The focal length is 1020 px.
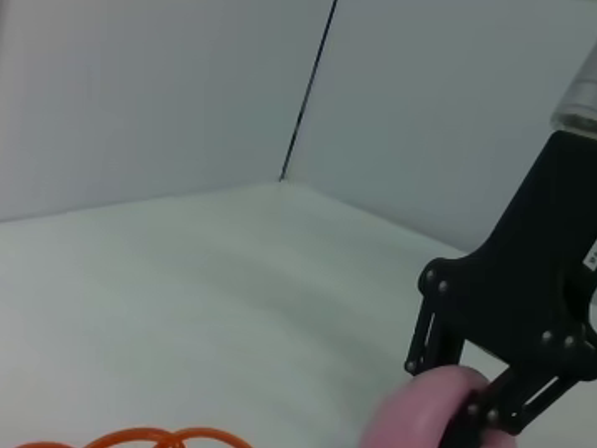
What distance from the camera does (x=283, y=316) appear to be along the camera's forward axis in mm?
607

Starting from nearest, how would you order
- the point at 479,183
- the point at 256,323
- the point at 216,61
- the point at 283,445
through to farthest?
the point at 283,445
the point at 256,323
the point at 216,61
the point at 479,183

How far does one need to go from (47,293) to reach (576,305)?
28.1 cm

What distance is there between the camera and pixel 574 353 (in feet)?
1.242

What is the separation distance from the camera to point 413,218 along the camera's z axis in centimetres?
91.5

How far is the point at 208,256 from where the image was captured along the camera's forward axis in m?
0.676

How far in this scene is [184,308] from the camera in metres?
0.576

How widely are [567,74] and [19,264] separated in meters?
0.491

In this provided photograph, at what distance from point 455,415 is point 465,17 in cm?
54.2

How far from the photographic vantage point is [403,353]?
608 millimetres

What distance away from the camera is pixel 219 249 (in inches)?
27.38

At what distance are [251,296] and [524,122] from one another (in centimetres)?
34.9

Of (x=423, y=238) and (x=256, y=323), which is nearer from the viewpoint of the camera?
(x=256, y=323)

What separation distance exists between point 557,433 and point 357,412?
0.410 feet

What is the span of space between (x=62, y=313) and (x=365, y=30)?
1.569 feet

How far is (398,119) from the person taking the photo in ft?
2.978

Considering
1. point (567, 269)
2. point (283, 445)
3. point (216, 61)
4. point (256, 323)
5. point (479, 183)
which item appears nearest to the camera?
point (567, 269)

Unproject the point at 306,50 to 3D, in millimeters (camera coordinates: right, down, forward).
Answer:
(7, -149, 891)

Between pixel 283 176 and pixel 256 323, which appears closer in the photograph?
pixel 256 323

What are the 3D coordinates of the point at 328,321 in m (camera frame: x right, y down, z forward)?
(0.019, 0.060, 0.624)

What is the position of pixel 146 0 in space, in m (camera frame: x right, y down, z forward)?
(-0.098, -0.143, 0.663)

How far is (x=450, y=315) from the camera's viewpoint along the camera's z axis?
41.1 cm

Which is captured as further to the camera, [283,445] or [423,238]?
[423,238]
